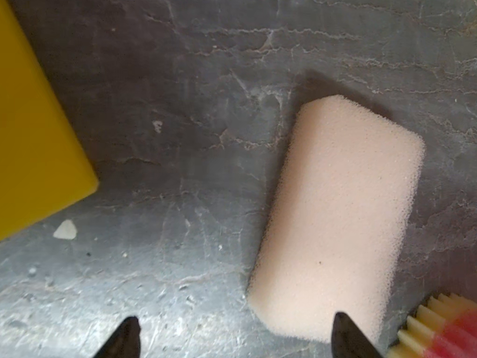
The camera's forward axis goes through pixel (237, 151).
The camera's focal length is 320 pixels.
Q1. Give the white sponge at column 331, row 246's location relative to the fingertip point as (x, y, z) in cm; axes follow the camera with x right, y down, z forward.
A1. (4.8, -0.7, 6.3)

